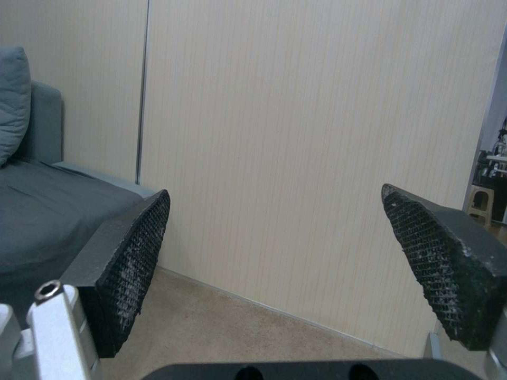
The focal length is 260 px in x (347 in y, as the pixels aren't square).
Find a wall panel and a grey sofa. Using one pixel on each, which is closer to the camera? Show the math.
Wall panel: pixel (316, 132), depth ~ 98.5 cm
Grey sofa: pixel (47, 221), depth ~ 71.5 cm
Compare the depths: 71.5 < 98.5
Closer: grey sofa
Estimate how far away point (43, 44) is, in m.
1.222
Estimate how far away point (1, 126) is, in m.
1.015
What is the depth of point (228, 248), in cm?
113.7
